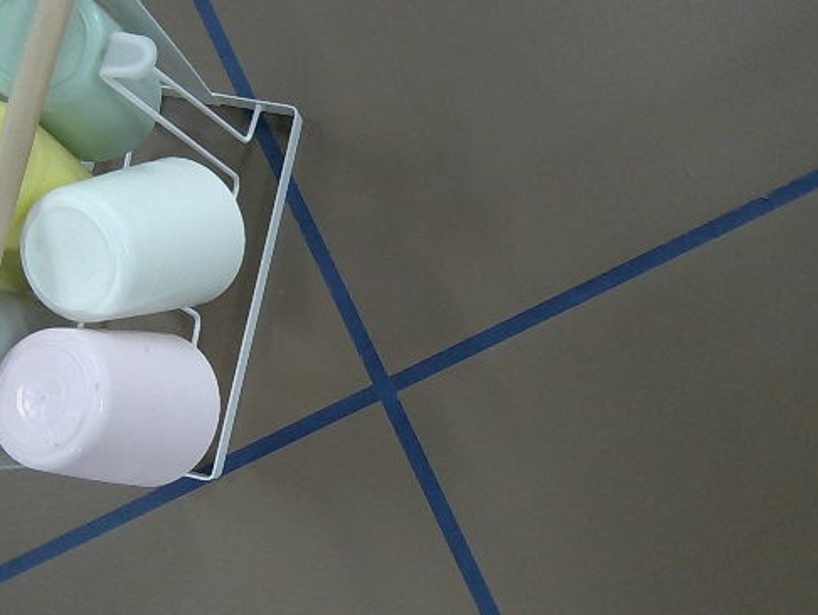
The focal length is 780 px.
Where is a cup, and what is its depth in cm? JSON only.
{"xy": [95, 405], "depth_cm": 30.7}
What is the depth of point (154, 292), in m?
0.340
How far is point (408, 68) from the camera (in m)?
0.476
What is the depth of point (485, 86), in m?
0.466
